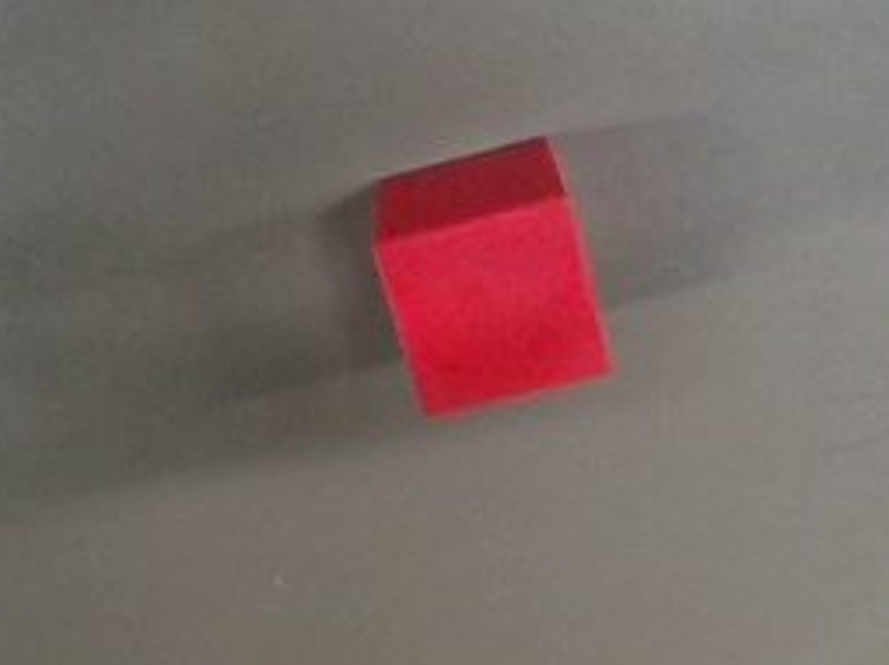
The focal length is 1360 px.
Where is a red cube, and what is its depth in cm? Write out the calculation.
Location: (491, 274)
Edges: (455, 162), (517, 395)
Apparent span = √((517 − 455)² + (395 − 162)²) = 241 px
Actual span ≈ 4.6 cm
Distance from the camera = focal length × actual span / apparent span = 1360 × 4.6 / 241 = 26.0 cm
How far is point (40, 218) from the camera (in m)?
0.27
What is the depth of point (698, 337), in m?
0.28
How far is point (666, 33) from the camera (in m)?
0.26
